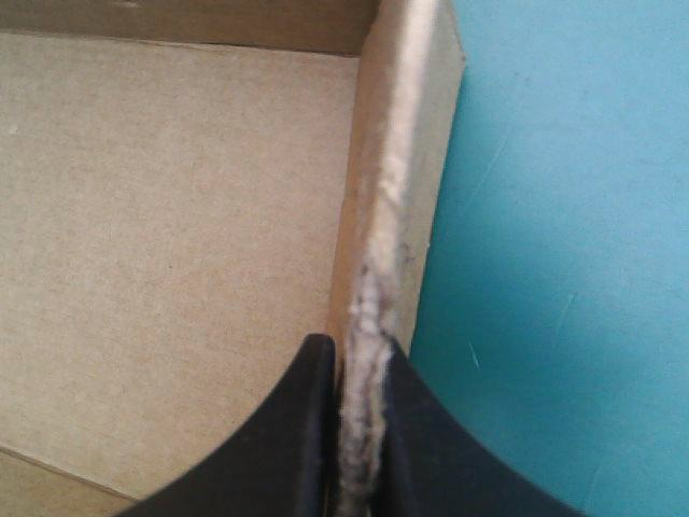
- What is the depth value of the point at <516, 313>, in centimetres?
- Close to 17.5 cm.
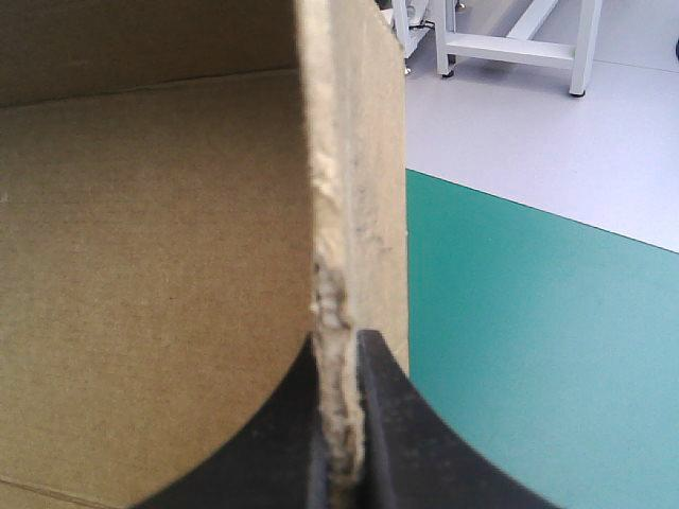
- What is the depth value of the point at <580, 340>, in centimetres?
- Close to 56.6 cm.
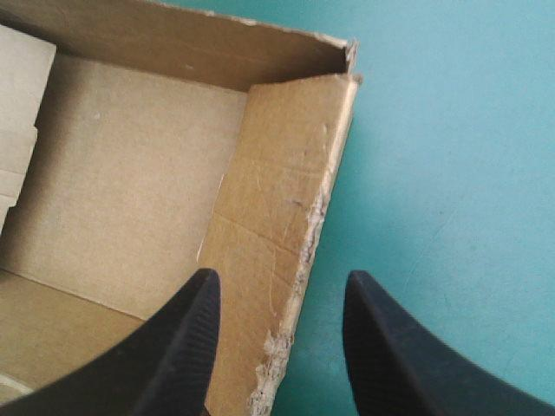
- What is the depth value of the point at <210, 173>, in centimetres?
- Close to 30.1 cm.
